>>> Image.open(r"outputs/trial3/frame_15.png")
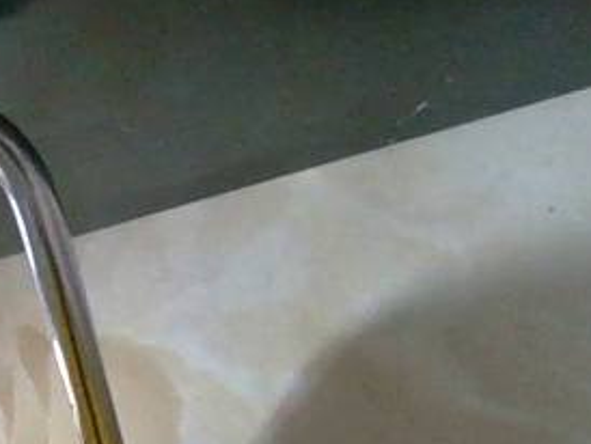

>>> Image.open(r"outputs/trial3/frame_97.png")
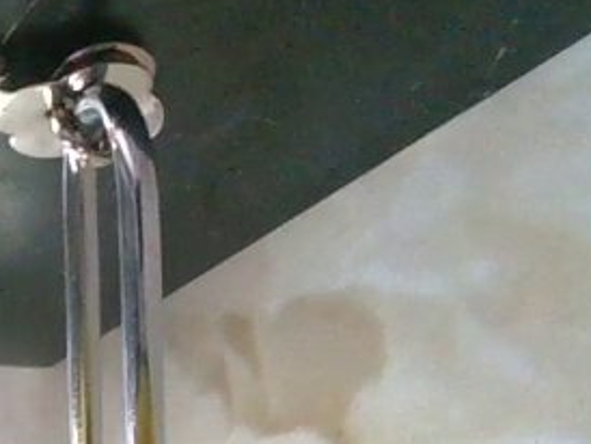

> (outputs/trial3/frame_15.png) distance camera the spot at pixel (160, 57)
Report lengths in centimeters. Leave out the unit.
8.2
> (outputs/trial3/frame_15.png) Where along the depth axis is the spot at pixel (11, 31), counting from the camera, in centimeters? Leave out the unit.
7.4
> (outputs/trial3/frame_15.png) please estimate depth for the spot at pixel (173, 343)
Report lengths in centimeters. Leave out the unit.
11.9
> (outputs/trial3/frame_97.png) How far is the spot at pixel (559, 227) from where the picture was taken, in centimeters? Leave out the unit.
12.0
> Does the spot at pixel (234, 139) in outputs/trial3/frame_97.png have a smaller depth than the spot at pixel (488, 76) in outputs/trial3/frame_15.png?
no
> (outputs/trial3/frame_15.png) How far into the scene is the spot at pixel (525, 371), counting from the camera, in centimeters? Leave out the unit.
9.1
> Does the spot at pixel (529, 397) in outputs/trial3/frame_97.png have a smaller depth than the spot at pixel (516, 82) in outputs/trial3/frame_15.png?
no
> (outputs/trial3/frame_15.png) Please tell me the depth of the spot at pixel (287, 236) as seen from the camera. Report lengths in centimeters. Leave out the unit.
11.1
